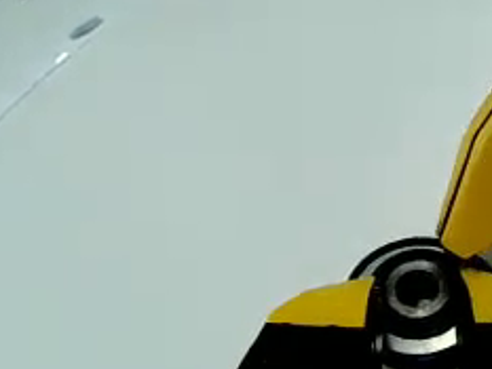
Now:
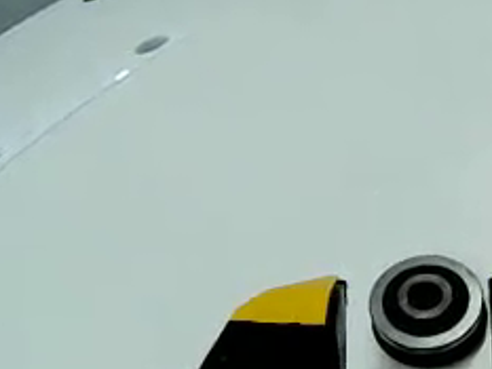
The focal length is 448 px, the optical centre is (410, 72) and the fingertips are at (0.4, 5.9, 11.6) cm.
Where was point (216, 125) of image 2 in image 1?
[155, 108]
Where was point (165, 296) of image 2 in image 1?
[125, 311]
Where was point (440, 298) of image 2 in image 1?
[430, 291]
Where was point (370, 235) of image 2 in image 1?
[337, 221]
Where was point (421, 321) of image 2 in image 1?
[412, 317]
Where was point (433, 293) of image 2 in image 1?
[421, 286]
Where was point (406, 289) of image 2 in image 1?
[394, 281]
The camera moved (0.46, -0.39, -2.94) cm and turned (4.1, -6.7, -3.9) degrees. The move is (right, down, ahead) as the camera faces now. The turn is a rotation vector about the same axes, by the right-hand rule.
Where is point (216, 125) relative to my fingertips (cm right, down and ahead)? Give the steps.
In image 1: (155, 108)
Lens distortion: too large to triangulate
Depth by eye ≈ 28.8 cm
Right of the camera ≈ -13.4 cm
Down from the camera ≈ 3.6 cm
Offset = (right, down, depth) - fingertips = (-13.4, 3.6, 28.8) - (0.4, 5.9, 11.6) = (-13.8, -2.3, 17.2) cm
Would closing now pinch that exact spot? no
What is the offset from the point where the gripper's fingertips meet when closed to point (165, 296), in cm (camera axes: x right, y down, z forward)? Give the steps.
In image 1: (125, 311)
Lens distortion: too large to triangulate
Depth by eye ≈ 17.0 cm
Right of the camera ≈ -11.6 cm
Down from the camera ≈ 10.6 cm
Offset = (right, down, depth) - fingertips = (-11.6, 10.6, 17.0) - (0.4, 5.9, 11.6) = (-12.0, 4.7, 5.4) cm
Would closing now pinch that exact spot? no
